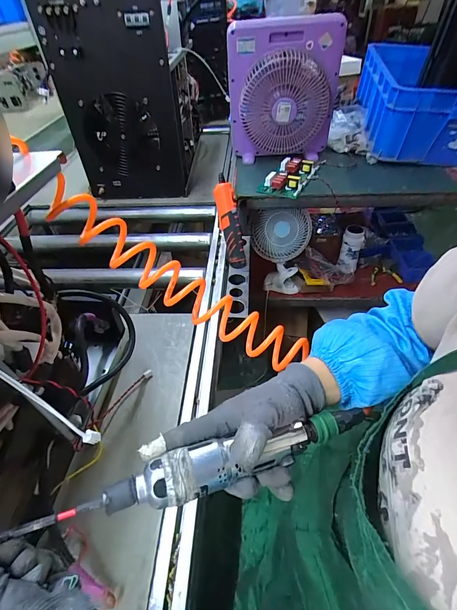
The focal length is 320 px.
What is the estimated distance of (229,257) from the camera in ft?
2.439

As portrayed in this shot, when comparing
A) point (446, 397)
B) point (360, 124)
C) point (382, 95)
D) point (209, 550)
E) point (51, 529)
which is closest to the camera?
point (446, 397)

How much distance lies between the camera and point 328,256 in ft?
4.259

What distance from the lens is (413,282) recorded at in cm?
117.6

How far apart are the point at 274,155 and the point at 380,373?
2.809 feet

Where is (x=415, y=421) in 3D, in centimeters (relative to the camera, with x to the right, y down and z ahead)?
(14.5, 9.0, 24.5)

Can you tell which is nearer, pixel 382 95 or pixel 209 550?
pixel 209 550

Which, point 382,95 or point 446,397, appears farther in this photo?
point 382,95

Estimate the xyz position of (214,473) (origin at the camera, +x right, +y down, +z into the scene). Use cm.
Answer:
(-1.2, 14.1, 26.6)

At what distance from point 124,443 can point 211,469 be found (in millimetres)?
240

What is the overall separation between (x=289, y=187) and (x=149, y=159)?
1.275ft

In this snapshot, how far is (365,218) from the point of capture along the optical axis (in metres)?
1.417

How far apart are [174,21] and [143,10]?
22.1 centimetres

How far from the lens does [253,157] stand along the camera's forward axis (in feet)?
3.278

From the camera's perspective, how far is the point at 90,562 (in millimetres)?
361

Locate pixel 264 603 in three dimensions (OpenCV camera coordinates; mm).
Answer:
(47, 389, 412)

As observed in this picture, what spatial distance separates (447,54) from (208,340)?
94.3cm

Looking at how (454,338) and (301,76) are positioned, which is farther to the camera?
(301,76)

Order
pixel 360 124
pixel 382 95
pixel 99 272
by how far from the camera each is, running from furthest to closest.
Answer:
1. pixel 360 124
2. pixel 382 95
3. pixel 99 272

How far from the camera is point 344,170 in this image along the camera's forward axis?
3.007 ft

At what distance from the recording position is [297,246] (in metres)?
1.070

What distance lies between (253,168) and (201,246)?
13.30 inches

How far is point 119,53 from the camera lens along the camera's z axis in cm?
70.6
